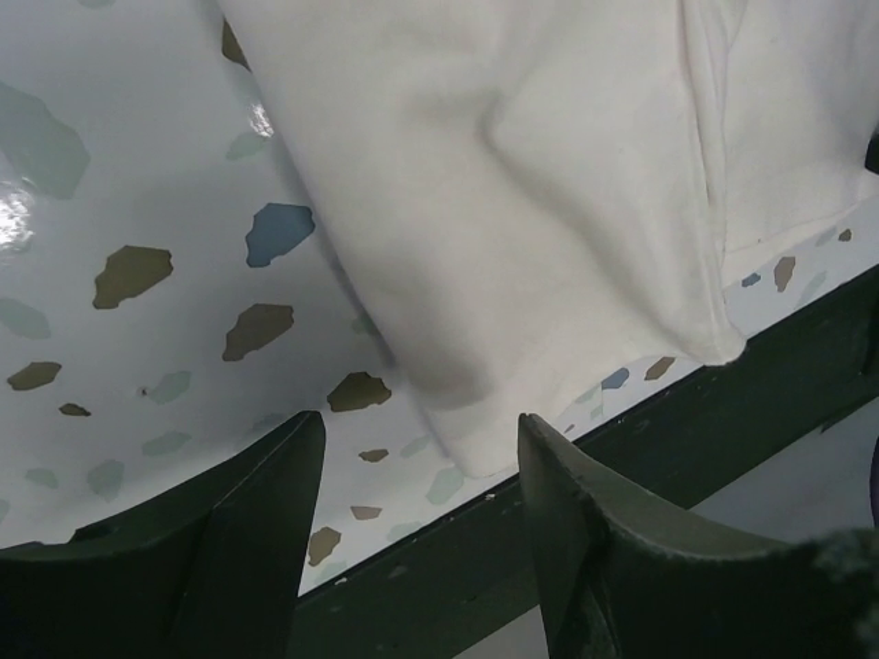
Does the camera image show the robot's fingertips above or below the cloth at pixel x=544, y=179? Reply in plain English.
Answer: In the camera image, the robot's fingertips are below the cloth at pixel x=544, y=179.
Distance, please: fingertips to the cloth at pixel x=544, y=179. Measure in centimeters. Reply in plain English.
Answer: Measured at the fingertips, my distance to the cloth at pixel x=544, y=179 is 7.4cm.
